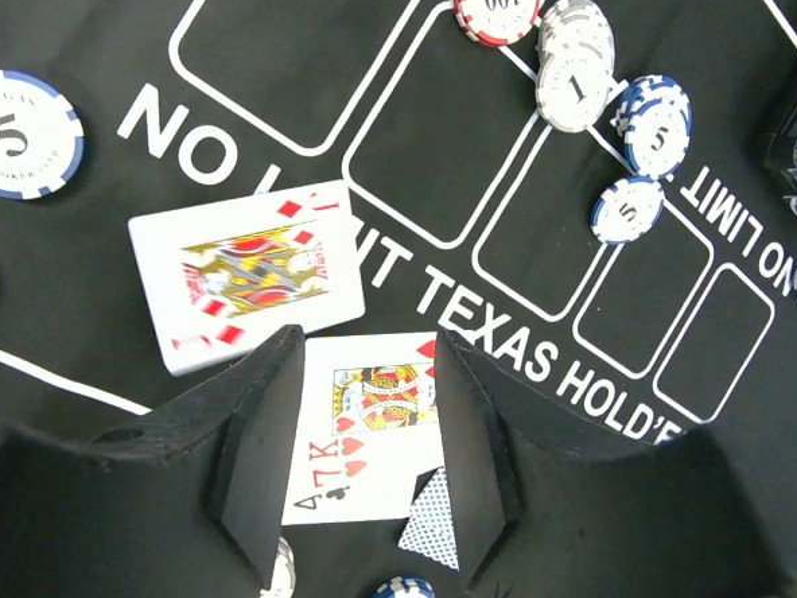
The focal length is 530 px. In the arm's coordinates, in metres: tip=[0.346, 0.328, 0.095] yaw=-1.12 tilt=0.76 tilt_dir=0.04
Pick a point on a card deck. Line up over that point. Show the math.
Card deck: pixel (240, 268)
Going straight down, the gripper lands at: (300, 280)
Gap right in the image ~ -0.025 m
Gap up in the image ~ 0.006 m
Image right, in the arm's axes = (cos(yaw), sin(yaw)) = (cos(-1.12), sin(-1.12)) = (0.436, -0.900)
Image up, in the arm's axes = (-sin(yaw), cos(yaw)) = (0.900, 0.436)
Move = gap right * image right + gap up * image up = -0.025 * (0.436, -0.900) + 0.006 * (0.900, 0.436) = (-0.005, 0.025) m
Target = tip + move = (0.346, 0.328) + (-0.005, 0.025) = (0.341, 0.353) m
Distance to move = sqrt((-0.005)**2 + 0.025**2) = 0.025 m
Lined up before the move (within 0.02 m)? 0.025 >= 0.02, so no
